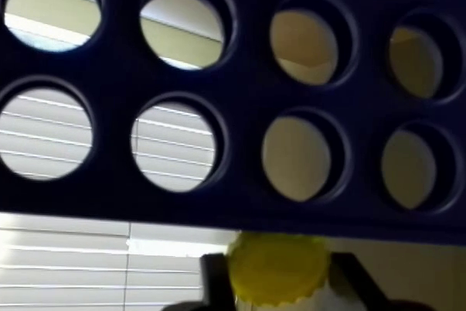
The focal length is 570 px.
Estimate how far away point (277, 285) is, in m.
0.162
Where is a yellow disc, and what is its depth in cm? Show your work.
Location: (277, 261)
Edge pixels: (275, 305), (279, 234)
Apparent span = sqrt((279 - 275)^2 + (305 - 234)^2) = 71 px
True span ≈ 2.1 cm
Distance from the camera = focal length * true span / apparent span = 570 * 2.1 / 71 = 16.9 cm
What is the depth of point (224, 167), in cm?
15.5
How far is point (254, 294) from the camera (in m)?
0.162
